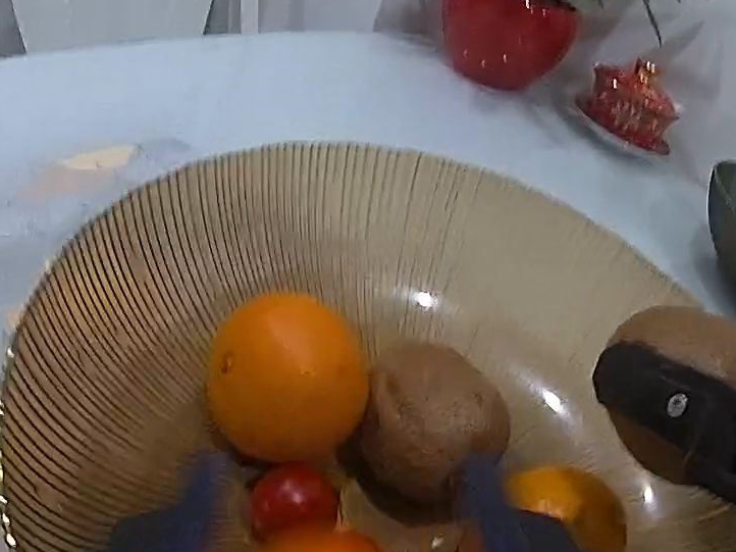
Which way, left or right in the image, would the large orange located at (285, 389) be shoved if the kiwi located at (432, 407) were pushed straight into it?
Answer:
left
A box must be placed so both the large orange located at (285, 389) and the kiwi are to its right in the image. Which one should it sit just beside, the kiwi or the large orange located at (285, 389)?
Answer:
the large orange
